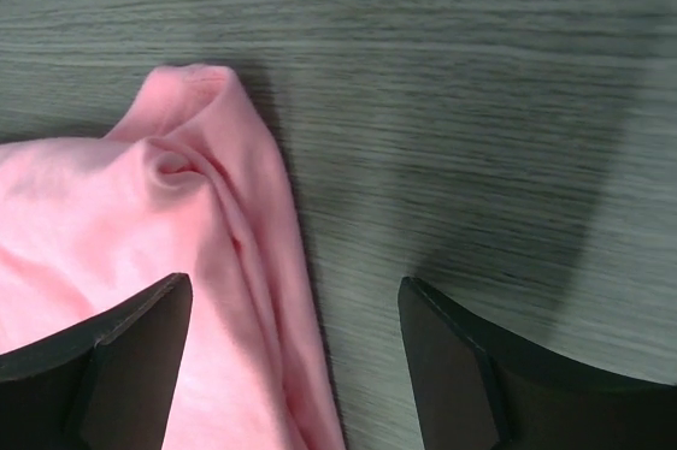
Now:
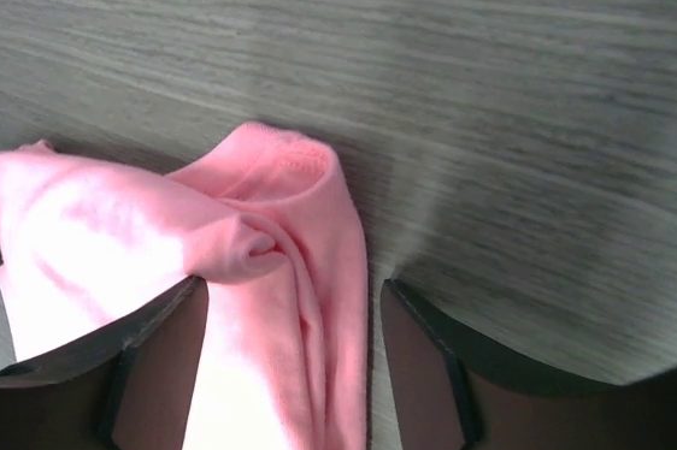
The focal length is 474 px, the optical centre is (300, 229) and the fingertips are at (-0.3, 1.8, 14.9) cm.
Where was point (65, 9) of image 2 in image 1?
out of view
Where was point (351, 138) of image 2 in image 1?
[251, 59]
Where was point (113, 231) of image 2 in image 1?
[49, 193]
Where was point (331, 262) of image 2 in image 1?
[250, 177]
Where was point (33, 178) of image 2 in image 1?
out of view
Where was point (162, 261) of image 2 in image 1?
[91, 203]
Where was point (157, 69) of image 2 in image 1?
[73, 41]
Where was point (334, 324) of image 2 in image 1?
[268, 241]
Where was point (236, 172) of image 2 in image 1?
[157, 119]
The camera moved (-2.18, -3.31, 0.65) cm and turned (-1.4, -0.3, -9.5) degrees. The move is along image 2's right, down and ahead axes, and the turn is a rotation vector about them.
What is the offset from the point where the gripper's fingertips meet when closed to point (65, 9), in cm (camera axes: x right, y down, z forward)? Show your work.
In image 1: out of view, so can't triangulate
Depth ≈ 20.1 cm
Right of the camera ≈ -10.1 cm
Down from the camera ≈ -9.5 cm
Offset = (right, down, depth) − fingertips = (-10.1, -9.5, 20.1) − (-0.3, 1.8, 14.9) = (-9.8, -11.3, 5.2) cm
Between the fingers? no
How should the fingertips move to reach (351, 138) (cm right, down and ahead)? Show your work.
In image 1: (251, 59)
Lens distortion: small
With the camera's turn undone = (251, 59) rotated by (1.4, 0.3, 9.5) degrees = (283, 40)
Disparity in y = 40 − 138 = -98 px
Pixels from centre = 40 − 229 = -189 px
Depth = (focal length × move down − pixels from centre × move ahead) / disparity = (474 × (-3.31) − (-189) × 0.65) / (-98) = (-1568.94 − (-122.85)) / (-98) = -1446.09 / (-98) = 14.8 cm
Right of the camera = (x − centre x) × depth / focal length = (351 − 300) × 14.8 / 474 = 1.6 cm
Down from the camera = (y − centre y) × depth / focal length = (138 − 229) × 14.8 / 474 = -2.8 cm
Offset = (right, down, depth) − fingertips = (1.6, -2.8, 14.8) − (-0.3, 1.8, 14.9) = (1.9, -4.6, -0.1) cm
Between the fingers? no
